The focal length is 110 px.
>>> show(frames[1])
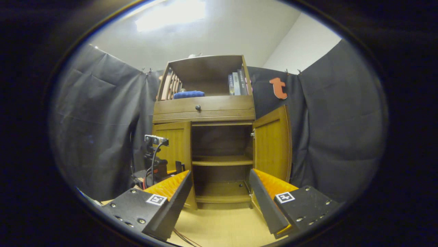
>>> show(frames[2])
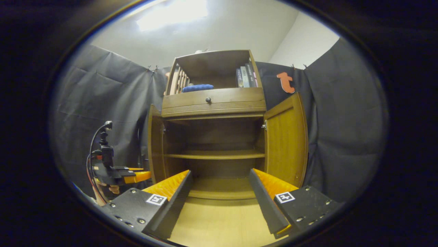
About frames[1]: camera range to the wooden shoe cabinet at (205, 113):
52.2 cm
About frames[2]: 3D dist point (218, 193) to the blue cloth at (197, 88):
68.9 cm
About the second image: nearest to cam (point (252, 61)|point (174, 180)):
point (174, 180)
